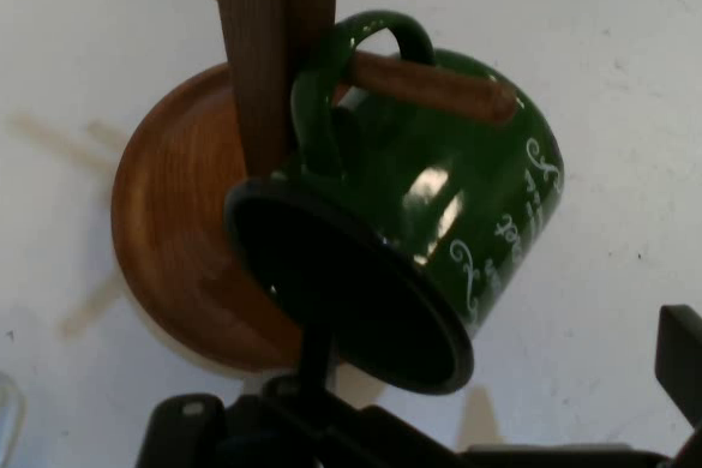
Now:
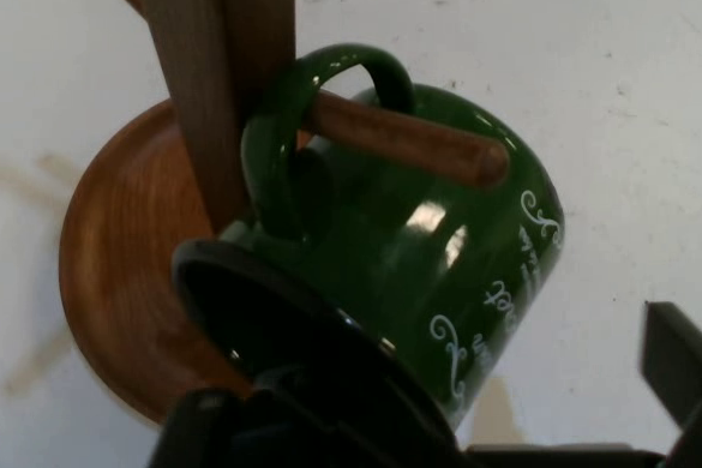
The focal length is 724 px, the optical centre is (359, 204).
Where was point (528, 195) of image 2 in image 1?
[532, 142]
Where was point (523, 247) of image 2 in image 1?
[528, 188]
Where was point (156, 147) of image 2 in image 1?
[194, 114]
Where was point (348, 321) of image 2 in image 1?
[384, 241]
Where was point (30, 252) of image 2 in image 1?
[81, 209]
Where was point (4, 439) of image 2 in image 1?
[62, 373]
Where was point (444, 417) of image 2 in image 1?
[463, 325]
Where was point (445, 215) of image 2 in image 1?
[463, 155]
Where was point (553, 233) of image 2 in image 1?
[554, 178]
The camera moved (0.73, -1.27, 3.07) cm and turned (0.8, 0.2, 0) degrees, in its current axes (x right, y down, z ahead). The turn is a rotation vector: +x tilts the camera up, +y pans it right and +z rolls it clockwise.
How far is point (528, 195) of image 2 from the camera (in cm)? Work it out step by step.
Same point in image 1: (532, 142)
Lens distortion: small
Corrected for the turn = (532, 142) rotated by (-0.8, -0.2, 0) degrees = (529, 152)
Parallax in y = 152 - 195 = -43 px
Pixels from centre = 152 - 204 = -52 px
Depth = (focal length * move down - pixels from centre * move ahead) / parallax = (724 * (-1.27) - (-52) * 3.07) / (-43) = (-919.48 - (-159.64)) / (-43) = -759.84 / (-43) = 17.7 cm
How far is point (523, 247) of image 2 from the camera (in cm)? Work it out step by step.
Same point in image 1: (528, 188)
Lens distortion: small
Corrected for the turn = (528, 188) rotated by (-0.8, -0.2, 0) degrees = (525, 198)
Parallax in y = 198 - 247 = -49 px
Pixels from centre = 198 - 204 = -6 px
Depth = (focal length * move down - pixels from centre * move ahead) / parallax = (724 * (-1.27) - (-6) * 3.07) / (-49) = (-919.48 - (-18.42)) / (-49) = -901.06 / (-49) = 18.4 cm
